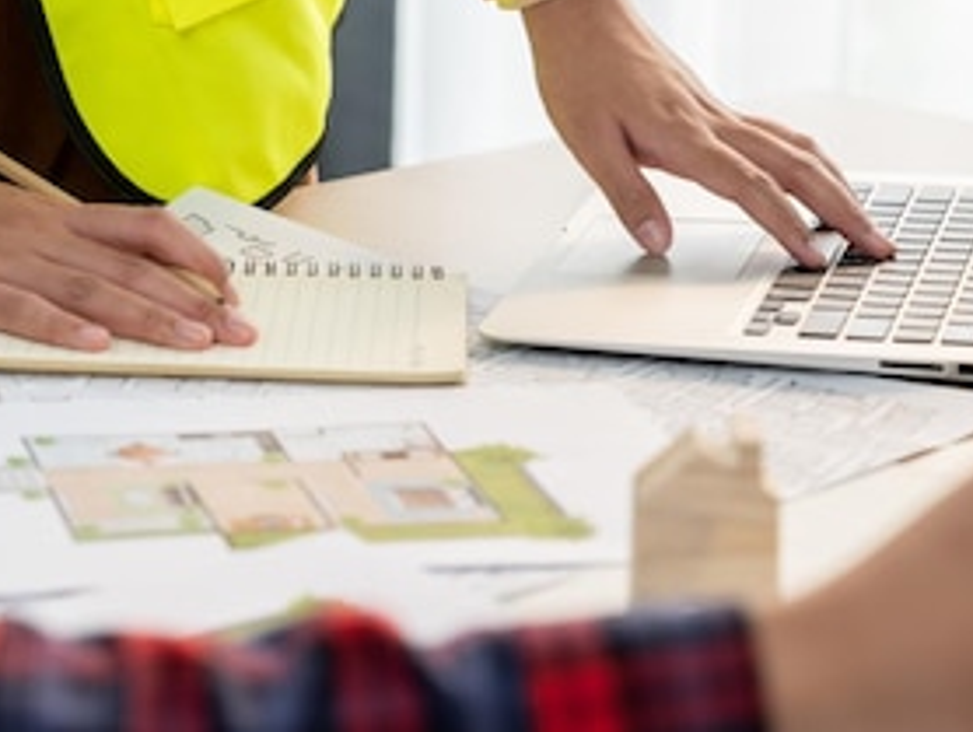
Prompt: What distance separates the spiral notebook at <285, 313> from the camera? A rough figure will do.
Response: ~6 ft.

Prompt: camera to the laptop keyboard at <925, 274> longer than camera to the wooden block at <705, 520>? Reply YES or NO.
Response: YES.

Prompt: Could you estimate how far the point at <446, 572> is from the camera? A rough figure will do.
Response: ~5 ft.

Prompt: Which of the point at <47, 565> or the point at <663, 232> is the shorter distance from the camera?
Response: The point at <47, 565>.

